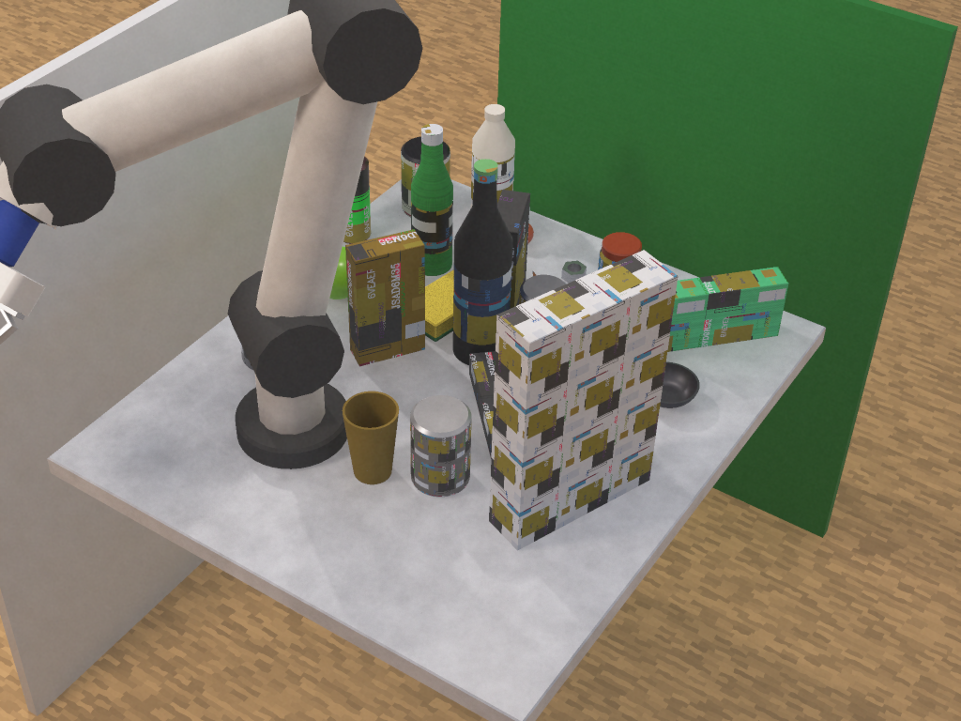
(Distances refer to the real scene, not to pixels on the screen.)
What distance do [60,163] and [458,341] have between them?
2.052 ft

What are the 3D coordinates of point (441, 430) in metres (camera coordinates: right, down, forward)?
(-0.046, 0.083, 1.762)

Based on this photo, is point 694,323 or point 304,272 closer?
point 304,272

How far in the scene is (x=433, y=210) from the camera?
209.0 cm

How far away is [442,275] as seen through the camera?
7.113ft

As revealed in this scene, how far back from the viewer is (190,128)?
1.588 metres

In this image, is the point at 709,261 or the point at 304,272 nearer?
the point at 304,272

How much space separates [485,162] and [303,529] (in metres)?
0.505

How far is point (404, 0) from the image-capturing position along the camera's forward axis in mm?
4211

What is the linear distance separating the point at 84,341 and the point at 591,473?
79.1 cm

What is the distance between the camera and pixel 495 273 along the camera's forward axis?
1915mm

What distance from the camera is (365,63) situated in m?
1.542

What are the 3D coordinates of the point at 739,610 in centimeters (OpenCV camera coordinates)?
(44.6, 43.2, 256.2)

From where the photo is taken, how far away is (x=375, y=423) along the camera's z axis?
1845 mm

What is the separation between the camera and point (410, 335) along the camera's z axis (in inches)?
79.26

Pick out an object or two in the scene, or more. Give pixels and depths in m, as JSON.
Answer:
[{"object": "bottle", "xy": [480, 268], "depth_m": 1.905}]

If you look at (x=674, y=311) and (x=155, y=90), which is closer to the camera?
(x=155, y=90)

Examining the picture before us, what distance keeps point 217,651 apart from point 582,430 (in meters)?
1.028
